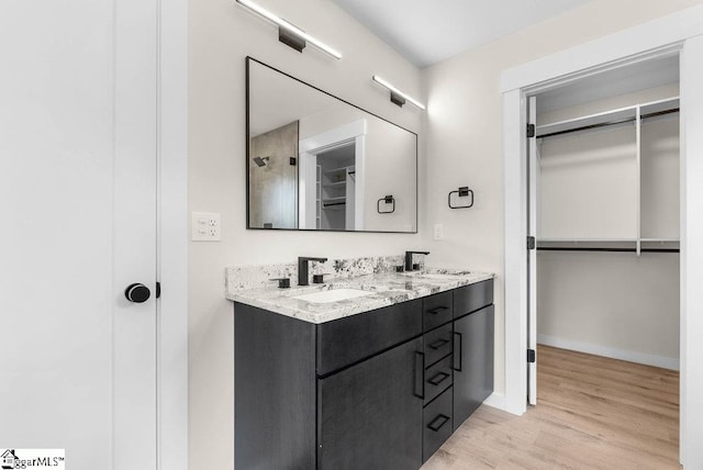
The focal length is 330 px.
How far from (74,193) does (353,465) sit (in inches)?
52.6

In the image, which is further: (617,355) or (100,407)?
(617,355)

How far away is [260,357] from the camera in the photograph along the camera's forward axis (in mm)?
1311

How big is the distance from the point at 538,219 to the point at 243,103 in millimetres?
3185

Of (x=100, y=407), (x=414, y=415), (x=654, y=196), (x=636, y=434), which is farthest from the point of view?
(x=654, y=196)

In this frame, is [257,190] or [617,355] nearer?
[257,190]

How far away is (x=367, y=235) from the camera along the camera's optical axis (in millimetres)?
2221

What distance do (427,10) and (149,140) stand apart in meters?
1.78

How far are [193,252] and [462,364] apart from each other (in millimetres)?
1549

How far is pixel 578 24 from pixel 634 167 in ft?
5.42

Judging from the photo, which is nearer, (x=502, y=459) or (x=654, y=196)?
(x=502, y=459)

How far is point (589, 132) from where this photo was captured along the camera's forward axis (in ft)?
10.3

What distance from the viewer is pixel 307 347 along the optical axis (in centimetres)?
112

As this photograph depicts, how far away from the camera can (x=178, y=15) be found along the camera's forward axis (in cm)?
131

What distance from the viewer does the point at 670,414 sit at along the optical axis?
2.11 metres

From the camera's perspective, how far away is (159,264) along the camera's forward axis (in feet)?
4.13

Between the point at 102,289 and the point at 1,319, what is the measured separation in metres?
0.25

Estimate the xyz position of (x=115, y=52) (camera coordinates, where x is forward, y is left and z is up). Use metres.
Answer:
(1.17, 0.83, 0.65)

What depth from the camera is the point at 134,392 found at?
3.94ft

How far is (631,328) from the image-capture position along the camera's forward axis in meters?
3.04

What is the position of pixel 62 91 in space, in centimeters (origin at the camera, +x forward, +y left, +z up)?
(107, 93, 46)

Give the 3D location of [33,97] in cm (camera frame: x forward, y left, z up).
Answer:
(102, 98, 43)

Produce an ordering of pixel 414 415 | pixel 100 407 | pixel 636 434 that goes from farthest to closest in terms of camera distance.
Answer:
pixel 636 434 → pixel 414 415 → pixel 100 407
